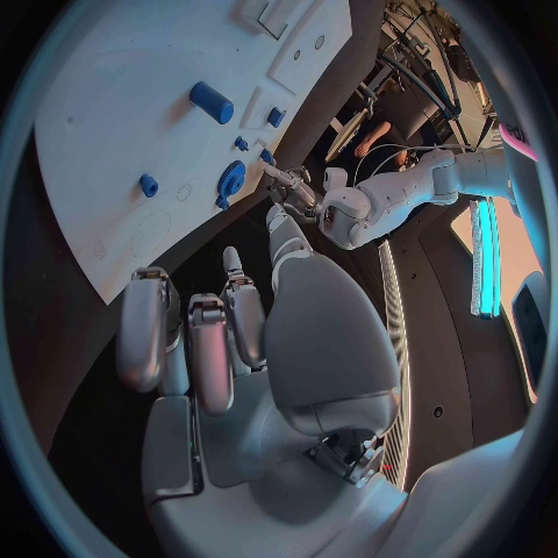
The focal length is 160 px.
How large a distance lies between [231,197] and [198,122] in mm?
212

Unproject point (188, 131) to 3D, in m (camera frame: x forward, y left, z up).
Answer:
(0.106, 0.078, 0.107)

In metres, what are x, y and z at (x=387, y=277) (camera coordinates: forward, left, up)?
(2.105, -1.788, 0.012)

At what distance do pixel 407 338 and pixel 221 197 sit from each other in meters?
1.985

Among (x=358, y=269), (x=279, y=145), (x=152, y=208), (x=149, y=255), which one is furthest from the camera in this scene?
(x=358, y=269)

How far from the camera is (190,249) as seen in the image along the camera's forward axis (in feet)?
1.035

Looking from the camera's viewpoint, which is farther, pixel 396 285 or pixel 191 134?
pixel 396 285

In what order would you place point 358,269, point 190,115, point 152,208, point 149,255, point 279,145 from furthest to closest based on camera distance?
point 358,269 → point 279,145 → point 149,255 → point 152,208 → point 190,115

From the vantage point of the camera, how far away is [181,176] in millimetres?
142

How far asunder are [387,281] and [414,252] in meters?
0.601

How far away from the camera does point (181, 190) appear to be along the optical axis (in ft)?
0.557

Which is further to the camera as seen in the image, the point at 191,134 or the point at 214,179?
the point at 214,179

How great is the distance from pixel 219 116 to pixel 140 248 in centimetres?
16.4

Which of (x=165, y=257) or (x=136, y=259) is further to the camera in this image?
(x=165, y=257)

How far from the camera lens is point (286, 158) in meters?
0.445

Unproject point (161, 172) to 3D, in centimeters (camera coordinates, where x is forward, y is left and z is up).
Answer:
(11.0, 10.5, 7.8)

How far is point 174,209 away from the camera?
0.181 m

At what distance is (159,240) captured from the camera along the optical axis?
18.8 cm

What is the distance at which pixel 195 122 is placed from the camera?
4.13 inches

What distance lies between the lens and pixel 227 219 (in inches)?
15.89

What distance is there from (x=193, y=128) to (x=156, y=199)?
0.077 meters

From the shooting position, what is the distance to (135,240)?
0.142 metres

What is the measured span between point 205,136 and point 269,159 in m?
0.182
